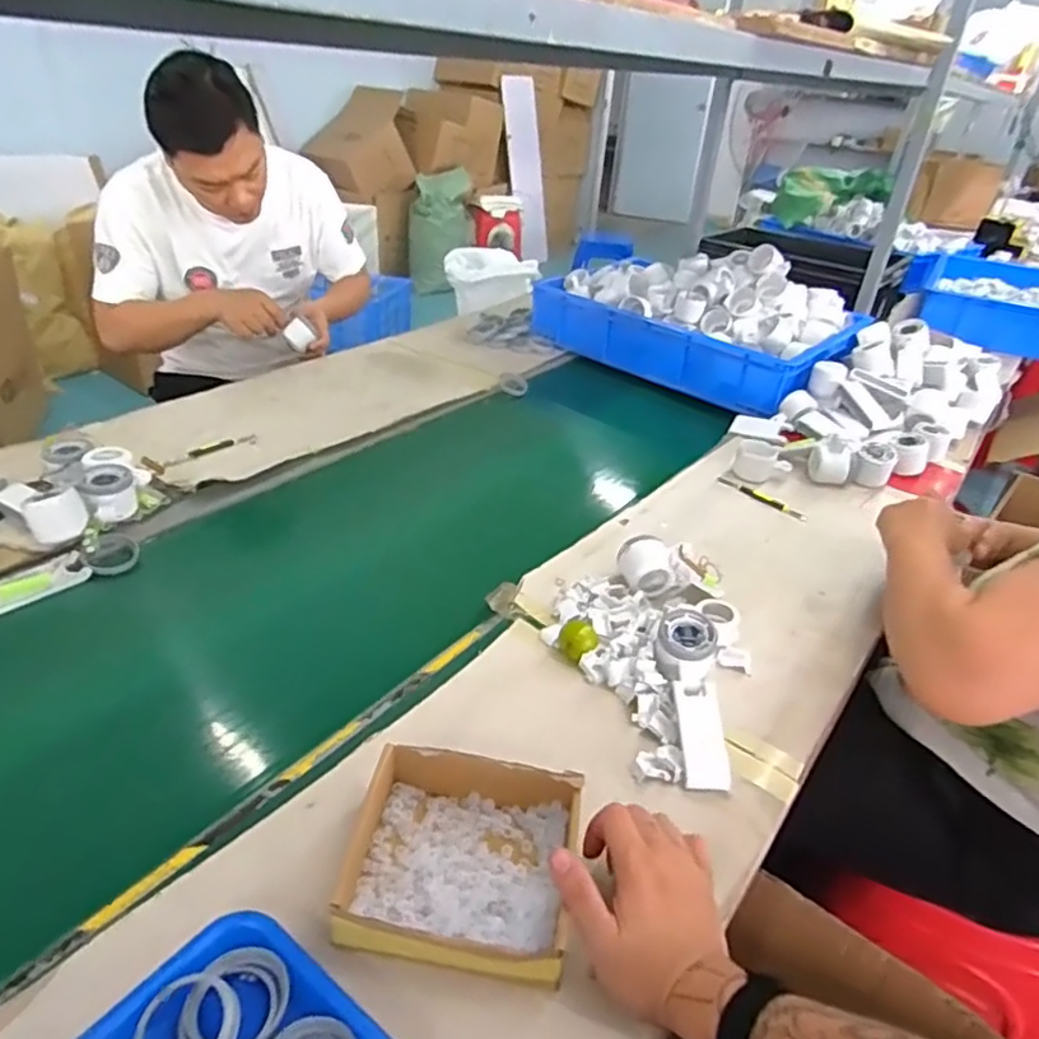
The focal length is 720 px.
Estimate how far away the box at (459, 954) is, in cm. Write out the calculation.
Edge pixels: (333, 891), (568, 934)
Actual size ≈ 17.7 cm
Apparent size = sqrt((568 - 333)^2 + (934 - 891)^2) = 239 px
Depth = focal length * actual size / apparent size = 720 * 17.7 / 239 = 53.3 cm
